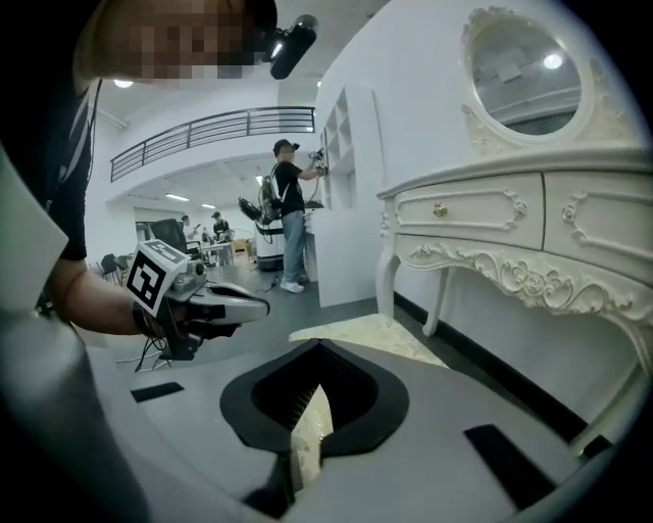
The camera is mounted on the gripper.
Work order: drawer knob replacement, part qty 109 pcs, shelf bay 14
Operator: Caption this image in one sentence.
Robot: A fisheye view of a bright indoor space with an ornate white dressing table on the right, a person wearing a gripper device on the left, and others working in the background.
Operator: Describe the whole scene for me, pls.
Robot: A wide fisheye view shows a white-walled room with a grey floor and a railed upper level. An ornate white dressing table with an oval mirror stands on the right, and a person close on the left has a gripper device with a black-and-white marker cube at the hand. Further back, someone in a cap and black T-shirt stands at white shelving, with more people in the area beyond.
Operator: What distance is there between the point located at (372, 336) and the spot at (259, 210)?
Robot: approximately 158.3cm
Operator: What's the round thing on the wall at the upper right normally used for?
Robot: It's a mirror, used for looking at your reflection.
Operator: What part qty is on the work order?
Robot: 109 pcs
